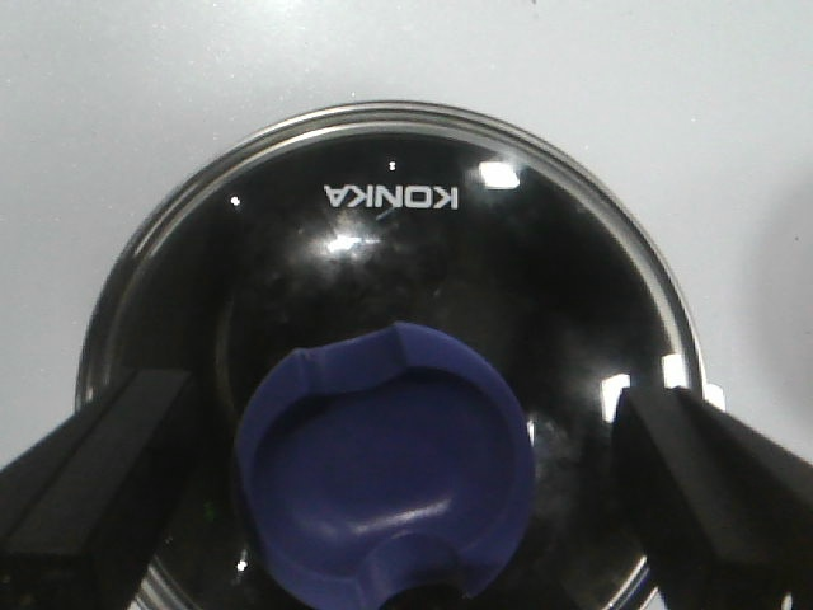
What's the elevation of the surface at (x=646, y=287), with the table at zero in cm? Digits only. 9.6
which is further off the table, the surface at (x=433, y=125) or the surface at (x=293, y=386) surface at (x=293, y=386)
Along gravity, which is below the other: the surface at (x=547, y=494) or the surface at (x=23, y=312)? surface at (x=23, y=312)
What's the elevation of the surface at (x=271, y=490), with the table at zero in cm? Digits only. 14.0
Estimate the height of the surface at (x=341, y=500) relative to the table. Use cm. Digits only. 13.8
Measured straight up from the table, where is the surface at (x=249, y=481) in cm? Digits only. 14.3
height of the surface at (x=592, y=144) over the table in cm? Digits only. 0.0
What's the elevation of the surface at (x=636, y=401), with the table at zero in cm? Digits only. 16.4
